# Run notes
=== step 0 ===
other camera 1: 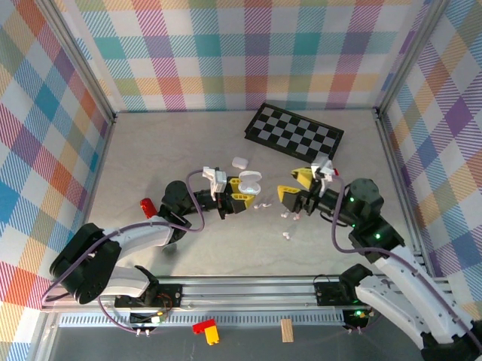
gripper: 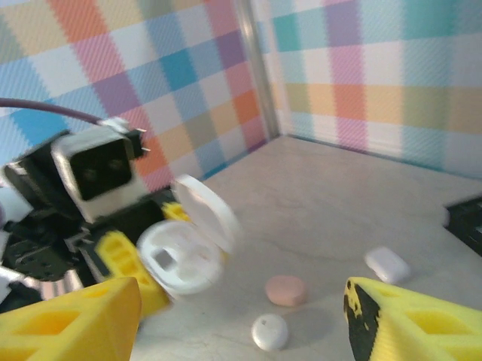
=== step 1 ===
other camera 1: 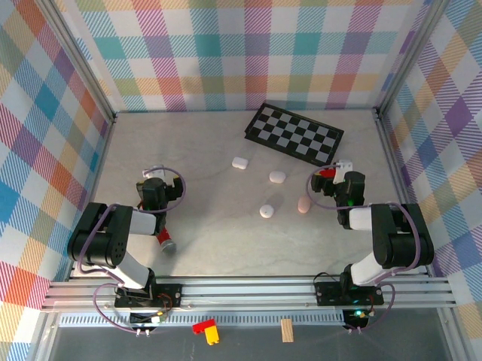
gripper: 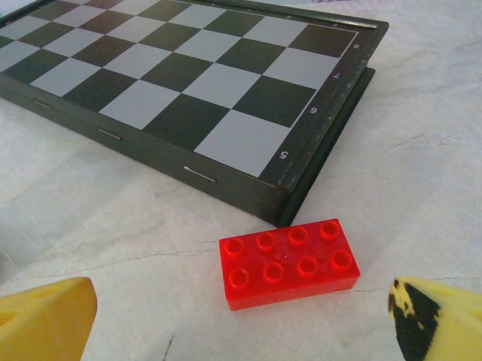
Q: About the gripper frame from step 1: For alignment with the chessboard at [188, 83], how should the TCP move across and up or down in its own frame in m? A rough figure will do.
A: Left 0.04 meters / up 0.04 meters.
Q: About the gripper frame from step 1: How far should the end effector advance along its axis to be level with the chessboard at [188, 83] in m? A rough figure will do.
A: Approximately 0.15 meters.
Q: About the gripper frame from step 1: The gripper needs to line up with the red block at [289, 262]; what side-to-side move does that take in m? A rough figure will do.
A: Right 0.02 meters.
